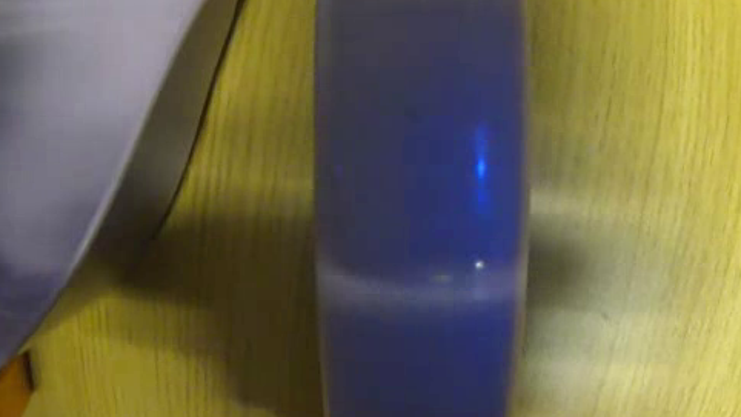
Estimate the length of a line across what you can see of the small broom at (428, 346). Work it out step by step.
Actual span: about 3.8 cm
Edge pixels: (322, 346), (517, 346)
Apparent span = 517 - 322 = 195 px
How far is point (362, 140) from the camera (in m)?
0.08
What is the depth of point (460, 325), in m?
0.08
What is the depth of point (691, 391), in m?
0.14
